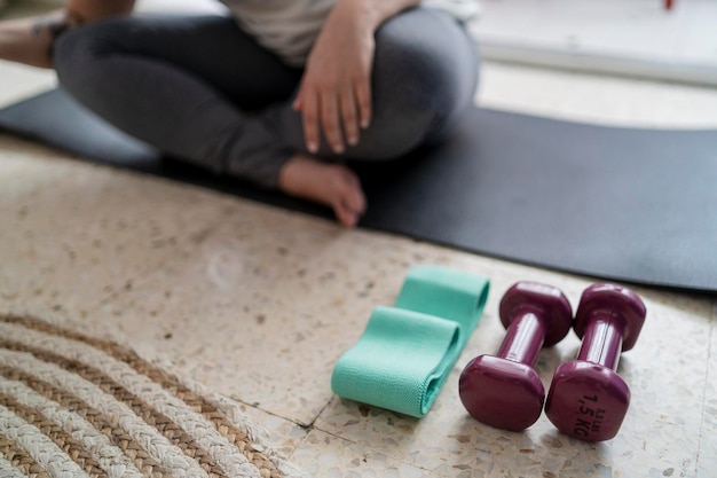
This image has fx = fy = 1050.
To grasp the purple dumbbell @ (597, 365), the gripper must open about 0.07 meters.
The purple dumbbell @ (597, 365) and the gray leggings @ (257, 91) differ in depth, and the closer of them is the purple dumbbell.
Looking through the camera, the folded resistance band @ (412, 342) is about 1.12 meters away.
